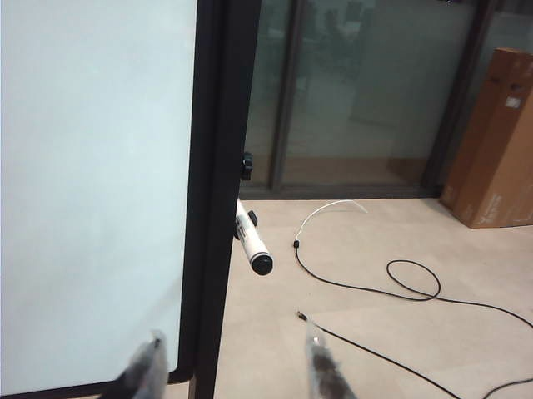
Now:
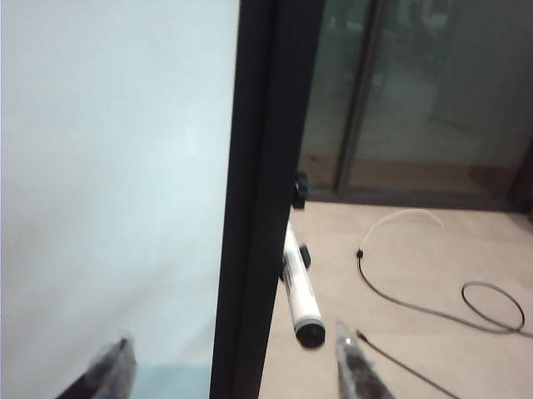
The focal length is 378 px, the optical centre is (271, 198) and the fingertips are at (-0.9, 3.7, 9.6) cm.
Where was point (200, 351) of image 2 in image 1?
[168, 307]
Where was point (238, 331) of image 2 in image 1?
[202, 282]
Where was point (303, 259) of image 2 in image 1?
[251, 219]
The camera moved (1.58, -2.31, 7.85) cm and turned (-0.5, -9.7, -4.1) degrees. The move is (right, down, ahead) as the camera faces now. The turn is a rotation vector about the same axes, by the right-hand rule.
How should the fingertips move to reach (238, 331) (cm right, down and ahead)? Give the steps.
Same point in image 1: (202, 282)
Lens distortion: small
With the camera's turn undone = (202, 282) rotated by (0.5, 9.7, 4.1) degrees = (261, 274)
Parallax in y = 274 - 331 = -57 px
Pixels from centre = 274 - 198 = 76 px
Depth = (focal length * move down - pixels from centre * move ahead) / parallax = (378 * (-2.31) - 76 * 7.85) / (-57) = (-873.18 - 596.6) / (-57) = -1469.78 / (-57) = 25.8 cm
Right of the camera = (x - centre x) * depth / focal length = (238 - 271) * 25.8 / 378 = -2.3 cm
Down from the camera = (y - centre y) * depth / focal length = (331 - 198) * 25.8 / 378 = 9.1 cm
From the fingertips = (right, down, depth) - fingertips = (-2.3, 9.1, 25.8) - (-0.9, 3.7, 9.6) = (-1.4, 5.4, 16.2) cm
Between the fingers? no
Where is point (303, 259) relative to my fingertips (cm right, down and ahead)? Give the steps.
Same point in image 1: (251, 219)
Lens distortion: small
With the camera's turn undone = (251, 219) rotated by (0.5, 9.7, 4.1) degrees = (314, 217)
Parallax in y = 217 - 259 = -42 px
Pixels from centre = 217 - 198 = 19 px
Depth = (focal length * move down - pixels from centre * move ahead) / parallax = (378 * (-2.31) - 19 * 7.85) / (-42) = (-873.18 - 149.15) / (-42) = -1022.33 / (-42) = 24.3 cm
Right of the camera = (x - centre x) * depth / focal length = (303 - 271) * 24.3 / 378 = 2.1 cm
Down from the camera = (y - centre y) * depth / focal length = (259 - 198) * 24.3 / 378 = 3.9 cm
From the fingertips = (right, down, depth) - fingertips = (2.1, 3.9, 24.3) - (-0.9, 3.7, 9.6) = (3.0, 0.2, 14.7) cm
Between the fingers? no
